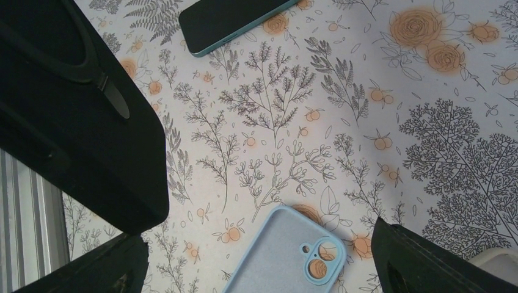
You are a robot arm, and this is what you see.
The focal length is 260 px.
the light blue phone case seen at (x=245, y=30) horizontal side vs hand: left
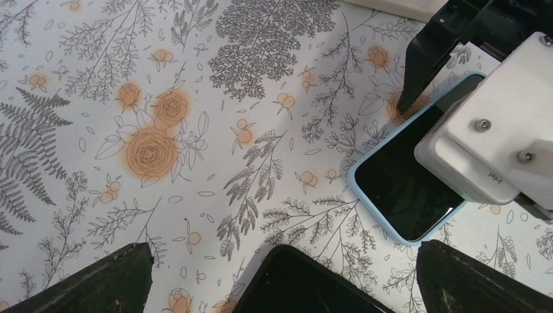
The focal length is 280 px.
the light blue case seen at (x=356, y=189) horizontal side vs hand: right
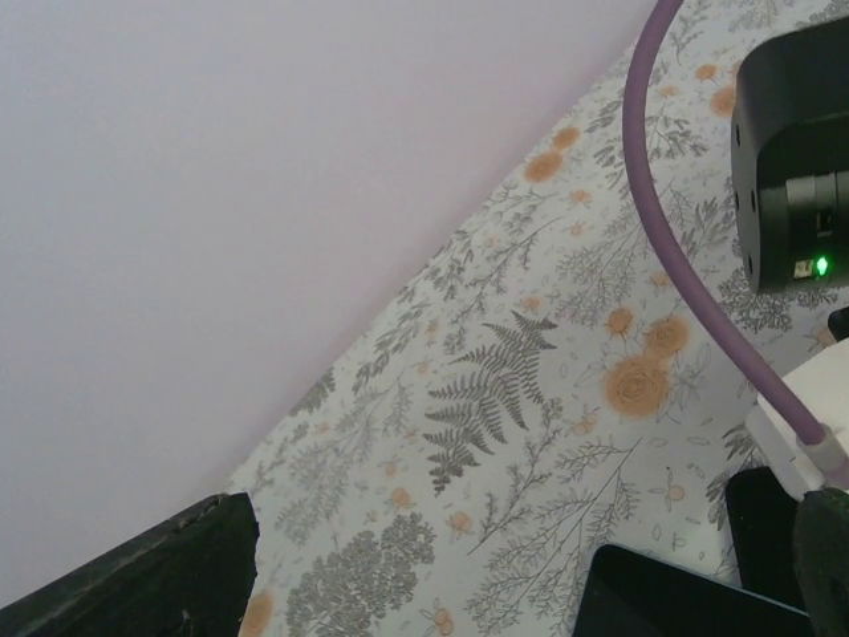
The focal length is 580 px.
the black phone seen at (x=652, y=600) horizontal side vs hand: right
